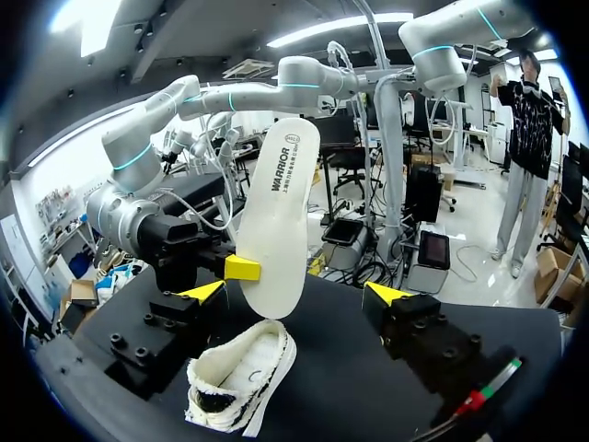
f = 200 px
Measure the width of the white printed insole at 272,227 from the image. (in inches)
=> I'd estimate 2.8 in.
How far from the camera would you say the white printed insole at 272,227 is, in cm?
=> 21.1 cm from the camera.
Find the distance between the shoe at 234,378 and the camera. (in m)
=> Its depth is about 0.211 m.
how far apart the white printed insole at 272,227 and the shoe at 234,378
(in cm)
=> Best guess: 24.7 cm.
